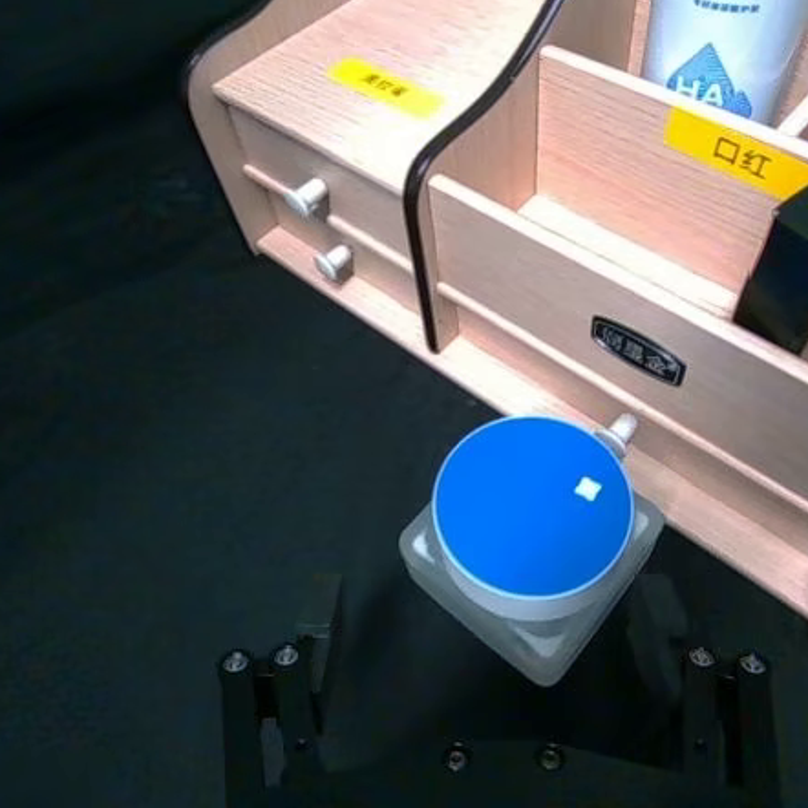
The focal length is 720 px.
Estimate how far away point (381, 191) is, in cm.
24.1
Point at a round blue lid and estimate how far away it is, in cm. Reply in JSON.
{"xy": [534, 498], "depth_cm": 19.6}
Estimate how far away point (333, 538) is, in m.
0.249
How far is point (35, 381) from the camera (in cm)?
29.9
